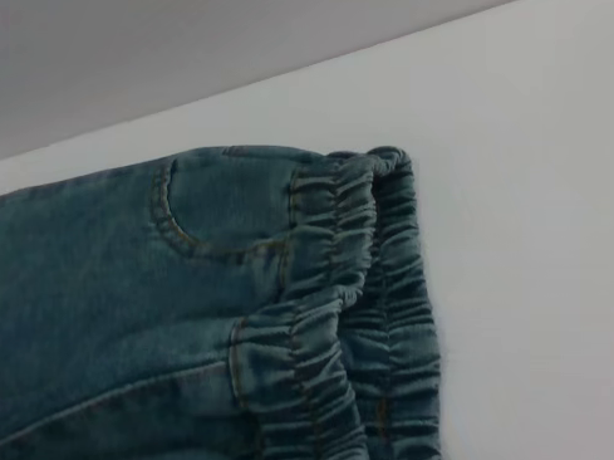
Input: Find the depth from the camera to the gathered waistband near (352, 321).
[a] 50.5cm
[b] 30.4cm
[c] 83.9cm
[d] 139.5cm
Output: b
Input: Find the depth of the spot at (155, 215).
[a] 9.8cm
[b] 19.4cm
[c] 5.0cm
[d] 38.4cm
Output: d
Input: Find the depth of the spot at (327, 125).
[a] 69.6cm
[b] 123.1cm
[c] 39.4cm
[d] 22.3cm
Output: c
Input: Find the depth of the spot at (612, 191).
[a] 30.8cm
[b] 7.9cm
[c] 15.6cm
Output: a
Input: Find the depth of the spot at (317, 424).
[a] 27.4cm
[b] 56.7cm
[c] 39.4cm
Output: a
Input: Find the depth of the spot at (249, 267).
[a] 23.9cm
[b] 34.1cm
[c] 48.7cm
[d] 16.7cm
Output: b
